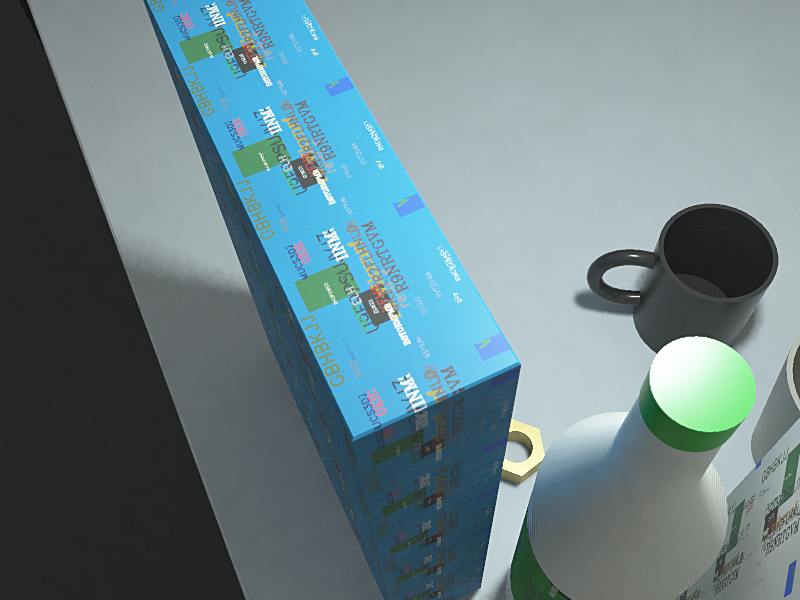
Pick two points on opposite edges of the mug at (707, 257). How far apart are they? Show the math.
Physical size ≈ 10.2 cm
Endpoints: (637, 329), (749, 215)
Size in pixels = √((749 - 637)² + (329 - 215)²) = 160 px
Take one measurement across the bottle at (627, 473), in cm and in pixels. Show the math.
Physical size ≈ 6.9 cm
Endpoints: (544, 455), (724, 494)
Size in pixels = √((724 - 544)² + (494 - 455)²) = 184 px
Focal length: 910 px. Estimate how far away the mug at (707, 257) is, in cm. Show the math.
Distance from the camera = focal length × physical size / size in pixels = 910 × 10.2 / 160 = 58.0 cm
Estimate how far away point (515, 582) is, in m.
0.467
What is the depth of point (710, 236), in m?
0.579
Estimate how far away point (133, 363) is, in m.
1.592
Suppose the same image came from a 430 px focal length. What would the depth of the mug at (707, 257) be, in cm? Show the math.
Distance from the camera = focal length × physical size / size in pixels = 430 × 10.2 / 160 = 27.4 cm
